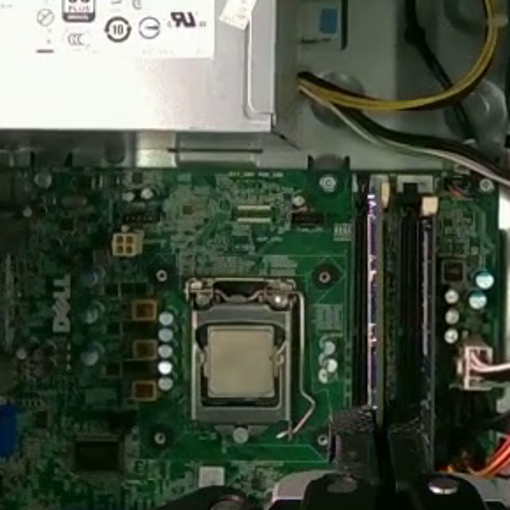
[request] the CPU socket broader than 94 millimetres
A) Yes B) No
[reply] B
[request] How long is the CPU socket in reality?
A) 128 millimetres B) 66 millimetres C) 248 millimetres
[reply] B
